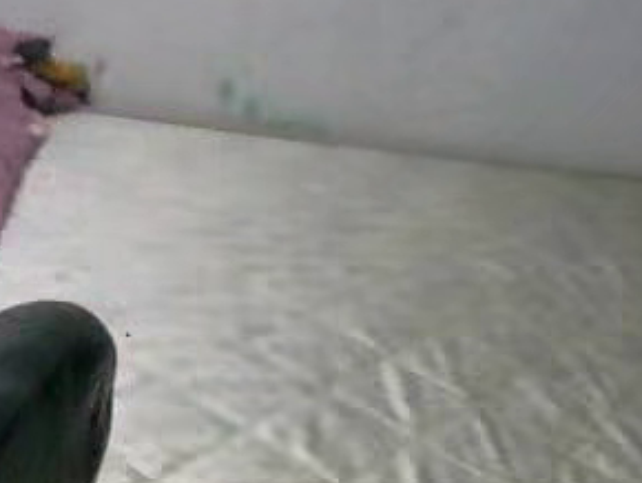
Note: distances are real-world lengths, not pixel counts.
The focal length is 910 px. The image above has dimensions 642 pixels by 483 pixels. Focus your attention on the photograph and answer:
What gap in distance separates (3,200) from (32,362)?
3.124 ft

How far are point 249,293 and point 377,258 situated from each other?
0.181 meters

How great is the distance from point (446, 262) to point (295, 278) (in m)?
0.196

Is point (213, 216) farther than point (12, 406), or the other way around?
point (213, 216)

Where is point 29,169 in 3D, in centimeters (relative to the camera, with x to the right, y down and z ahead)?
(-34.3, -8.3, 108.0)

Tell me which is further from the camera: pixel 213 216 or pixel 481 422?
pixel 213 216

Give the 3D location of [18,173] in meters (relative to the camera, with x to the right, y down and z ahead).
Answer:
(-0.347, -0.076, 1.053)

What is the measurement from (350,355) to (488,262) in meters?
0.299

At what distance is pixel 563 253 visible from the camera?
1.113 meters

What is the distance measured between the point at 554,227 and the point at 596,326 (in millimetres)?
265

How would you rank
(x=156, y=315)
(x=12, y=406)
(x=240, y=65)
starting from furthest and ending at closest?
(x=240, y=65) > (x=156, y=315) > (x=12, y=406)

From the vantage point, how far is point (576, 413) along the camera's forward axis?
79.5 cm

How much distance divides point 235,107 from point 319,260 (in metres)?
0.424

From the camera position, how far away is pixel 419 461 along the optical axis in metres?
0.694

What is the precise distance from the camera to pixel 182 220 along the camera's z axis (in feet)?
3.346

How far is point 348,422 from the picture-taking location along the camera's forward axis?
728 millimetres

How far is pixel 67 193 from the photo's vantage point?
1033mm

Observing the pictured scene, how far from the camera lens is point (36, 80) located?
1.212m

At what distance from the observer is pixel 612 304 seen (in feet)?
3.296

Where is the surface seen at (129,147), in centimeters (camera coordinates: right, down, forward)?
(-25.1, -12.2, 120.2)

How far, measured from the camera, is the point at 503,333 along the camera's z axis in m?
0.906

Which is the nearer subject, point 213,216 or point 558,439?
point 558,439

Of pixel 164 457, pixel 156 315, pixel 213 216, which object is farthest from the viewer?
pixel 213 216
